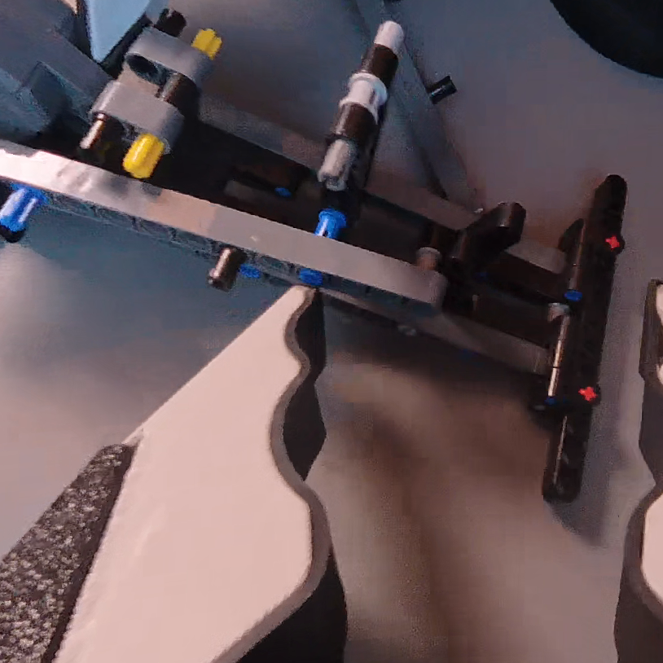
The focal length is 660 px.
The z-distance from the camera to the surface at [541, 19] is 23 cm.
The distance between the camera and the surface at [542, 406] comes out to 16 cm.
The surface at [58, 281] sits 18 cm from the camera.
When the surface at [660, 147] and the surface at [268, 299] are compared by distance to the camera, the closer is the surface at [268, 299].
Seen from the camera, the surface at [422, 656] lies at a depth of 15 cm.
